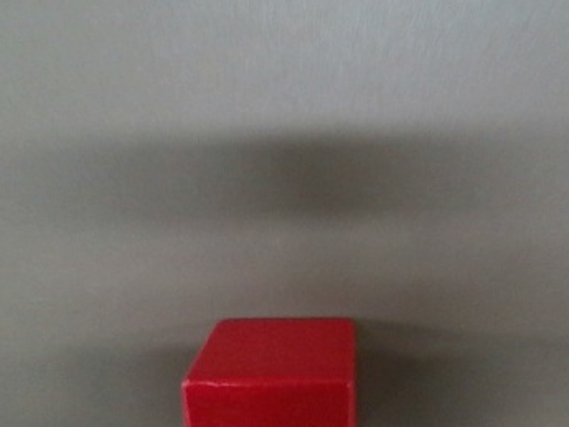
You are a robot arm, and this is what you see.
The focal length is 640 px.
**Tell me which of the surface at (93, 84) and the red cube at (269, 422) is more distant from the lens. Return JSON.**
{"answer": "surface at (93, 84)"}

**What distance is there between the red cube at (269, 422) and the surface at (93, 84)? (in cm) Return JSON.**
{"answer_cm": 11.9}

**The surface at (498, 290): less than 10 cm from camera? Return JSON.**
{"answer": false}

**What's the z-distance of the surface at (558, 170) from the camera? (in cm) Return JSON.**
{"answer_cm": 20.0}

